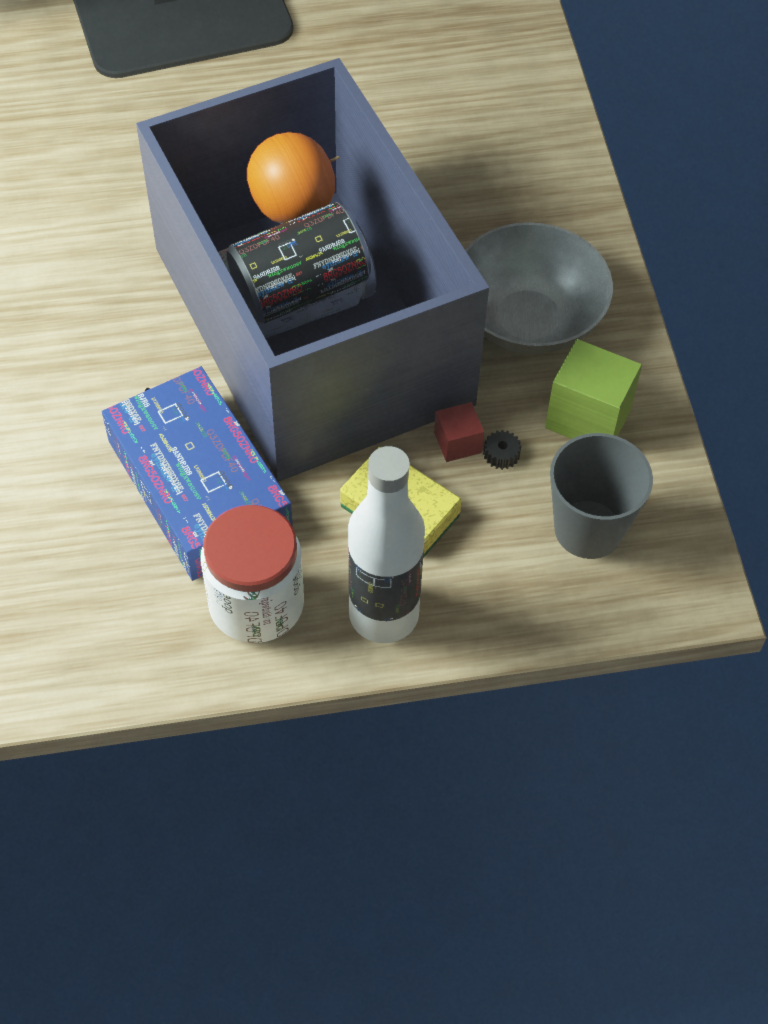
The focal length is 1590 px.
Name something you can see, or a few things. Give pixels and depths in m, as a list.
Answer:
- box (189, 460): 1.375 m
- block (458, 432): 1.414 m

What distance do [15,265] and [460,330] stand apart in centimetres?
47.4

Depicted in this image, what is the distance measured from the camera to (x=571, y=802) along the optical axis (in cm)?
210.1

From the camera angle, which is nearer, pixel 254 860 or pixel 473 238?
pixel 473 238

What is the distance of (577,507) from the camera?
1411 millimetres

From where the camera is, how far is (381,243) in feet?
5.008

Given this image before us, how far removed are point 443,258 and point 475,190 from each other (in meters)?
0.259

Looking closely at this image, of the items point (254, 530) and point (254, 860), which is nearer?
point (254, 530)

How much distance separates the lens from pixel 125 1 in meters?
1.735

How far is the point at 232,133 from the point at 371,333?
29.3cm

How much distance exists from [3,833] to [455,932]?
1.966ft

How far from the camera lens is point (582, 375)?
4.598 feet

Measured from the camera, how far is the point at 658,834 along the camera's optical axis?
6.824 ft

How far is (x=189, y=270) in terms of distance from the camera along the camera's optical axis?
144.3cm

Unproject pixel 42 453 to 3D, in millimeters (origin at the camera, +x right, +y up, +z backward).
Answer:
(-309, 53, -1437)

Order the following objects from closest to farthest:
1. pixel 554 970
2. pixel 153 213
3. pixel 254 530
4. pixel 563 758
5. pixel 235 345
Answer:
pixel 254 530
pixel 235 345
pixel 153 213
pixel 554 970
pixel 563 758

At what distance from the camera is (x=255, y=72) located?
1695 millimetres

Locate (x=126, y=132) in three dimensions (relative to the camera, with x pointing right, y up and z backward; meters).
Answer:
(-0.267, 0.393, -1.646)
